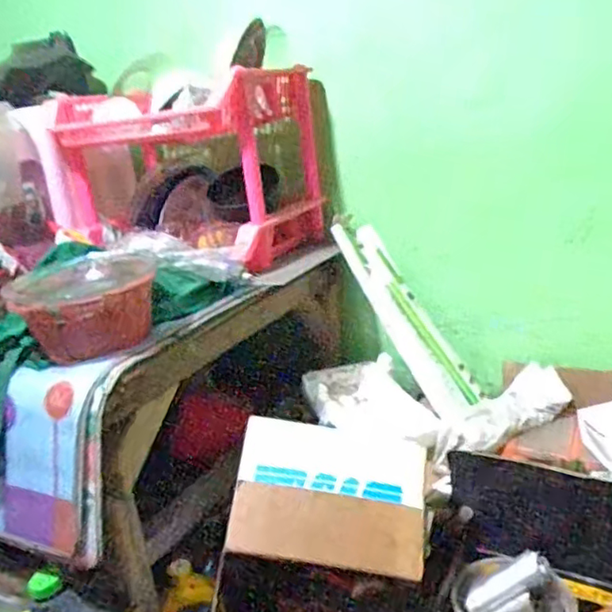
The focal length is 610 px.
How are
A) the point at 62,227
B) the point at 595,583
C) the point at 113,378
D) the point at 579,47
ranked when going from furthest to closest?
the point at 62,227 > the point at 579,47 > the point at 595,583 > the point at 113,378

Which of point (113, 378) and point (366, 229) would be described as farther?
point (366, 229)

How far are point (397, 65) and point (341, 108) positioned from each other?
14.2 cm

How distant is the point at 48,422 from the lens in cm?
80.3

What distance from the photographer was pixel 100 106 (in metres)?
1.250

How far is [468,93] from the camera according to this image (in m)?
1.224

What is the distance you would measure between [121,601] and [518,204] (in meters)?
1.004

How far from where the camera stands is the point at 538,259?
1.251 metres

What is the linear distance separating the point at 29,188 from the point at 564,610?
1200 mm

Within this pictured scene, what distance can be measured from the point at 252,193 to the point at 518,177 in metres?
0.546

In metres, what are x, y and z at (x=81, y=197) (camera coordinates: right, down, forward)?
(-0.461, -0.222, 1.262)

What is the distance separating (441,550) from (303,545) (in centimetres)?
26.4

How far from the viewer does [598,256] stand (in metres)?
1.187

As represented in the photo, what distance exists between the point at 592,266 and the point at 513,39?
0.463 m

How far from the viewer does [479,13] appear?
3.930 ft

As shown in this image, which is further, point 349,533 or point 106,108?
point 106,108

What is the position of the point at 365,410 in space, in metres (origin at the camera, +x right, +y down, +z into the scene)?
(0.118, 0.208, 1.228)

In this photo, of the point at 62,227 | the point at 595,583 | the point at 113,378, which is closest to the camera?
the point at 113,378

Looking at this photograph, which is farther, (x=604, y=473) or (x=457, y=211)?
(x=457, y=211)

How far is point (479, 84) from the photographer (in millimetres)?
1215

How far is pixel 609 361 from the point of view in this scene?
1194 mm

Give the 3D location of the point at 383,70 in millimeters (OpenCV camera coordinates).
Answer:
(161, -491, 1284)

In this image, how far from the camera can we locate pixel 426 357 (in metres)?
1.211
